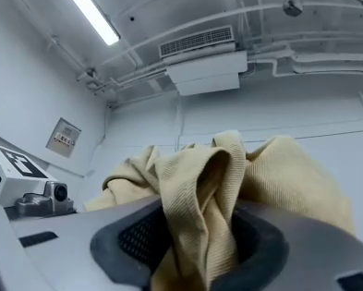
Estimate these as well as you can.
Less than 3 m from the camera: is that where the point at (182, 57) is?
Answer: Yes
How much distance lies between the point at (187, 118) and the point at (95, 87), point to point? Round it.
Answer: Approximately 1.9 m
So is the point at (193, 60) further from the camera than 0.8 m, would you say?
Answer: Yes
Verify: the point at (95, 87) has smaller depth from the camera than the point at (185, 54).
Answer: No
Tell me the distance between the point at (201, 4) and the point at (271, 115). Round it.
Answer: Approximately 1.6 m
